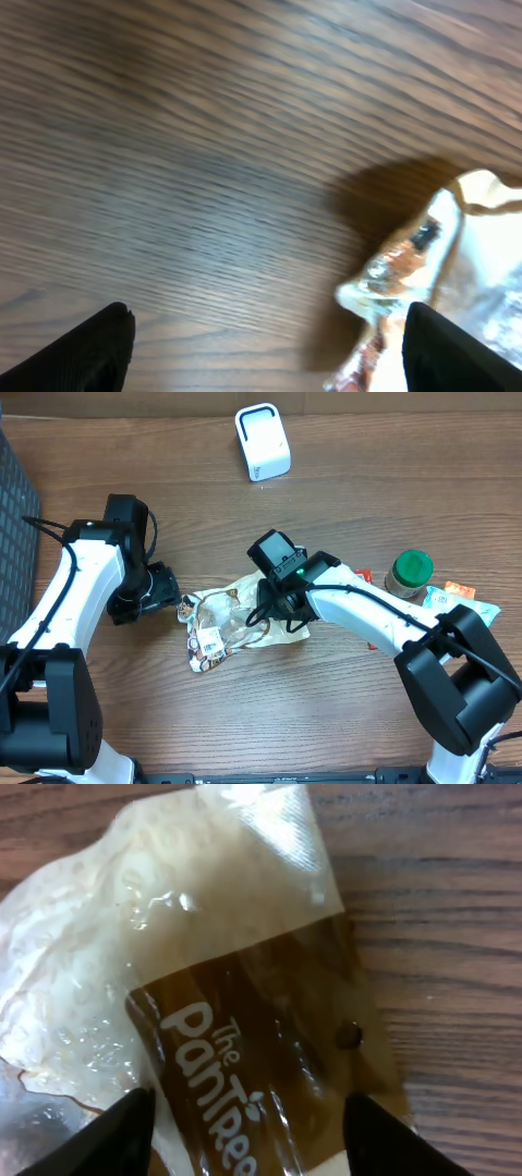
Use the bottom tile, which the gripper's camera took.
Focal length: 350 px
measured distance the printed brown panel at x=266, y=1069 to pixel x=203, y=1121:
0.9 inches
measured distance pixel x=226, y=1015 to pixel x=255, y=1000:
0.3 inches
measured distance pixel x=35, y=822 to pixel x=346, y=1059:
4.7 inches
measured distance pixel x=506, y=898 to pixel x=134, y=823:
4.0 inches
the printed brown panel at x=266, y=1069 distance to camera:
3.9 inches
